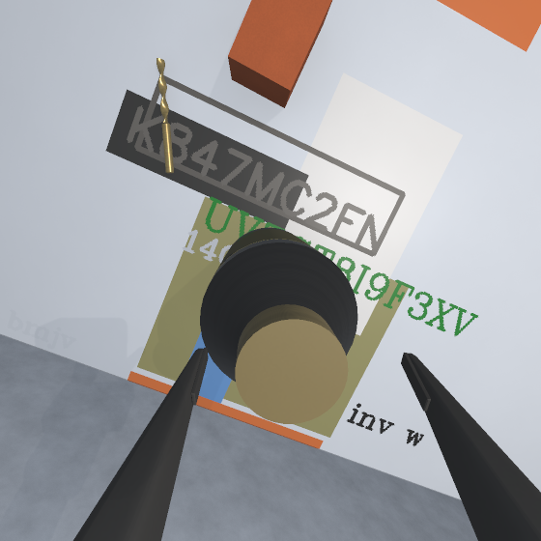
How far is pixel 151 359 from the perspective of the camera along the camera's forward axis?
223mm

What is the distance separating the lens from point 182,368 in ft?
0.74

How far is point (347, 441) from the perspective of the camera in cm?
24.3

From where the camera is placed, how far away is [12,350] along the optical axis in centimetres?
70.1

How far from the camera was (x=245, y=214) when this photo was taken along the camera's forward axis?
208 mm

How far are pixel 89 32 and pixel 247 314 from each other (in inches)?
7.64

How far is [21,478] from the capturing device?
469 mm

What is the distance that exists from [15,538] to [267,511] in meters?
0.37

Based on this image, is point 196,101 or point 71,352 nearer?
point 196,101

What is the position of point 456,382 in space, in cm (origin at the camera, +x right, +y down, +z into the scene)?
(13.5, 8.1, 23.8)

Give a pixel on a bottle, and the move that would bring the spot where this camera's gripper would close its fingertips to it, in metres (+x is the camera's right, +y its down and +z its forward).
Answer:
[281,338], offset (-0.007, -0.006, -0.008)

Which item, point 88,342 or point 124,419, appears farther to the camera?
point 124,419

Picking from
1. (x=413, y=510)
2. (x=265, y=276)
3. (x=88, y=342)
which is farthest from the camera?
(x=413, y=510)

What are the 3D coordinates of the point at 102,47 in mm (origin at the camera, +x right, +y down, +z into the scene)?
(-95, -127, 186)

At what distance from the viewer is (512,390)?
0.24 m

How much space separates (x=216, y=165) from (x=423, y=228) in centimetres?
13.9

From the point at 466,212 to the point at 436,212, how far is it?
2.0 centimetres

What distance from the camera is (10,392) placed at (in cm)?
59.8

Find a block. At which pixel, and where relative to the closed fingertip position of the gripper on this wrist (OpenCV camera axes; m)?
(275,45), offset (-0.007, -0.135, 0.071)
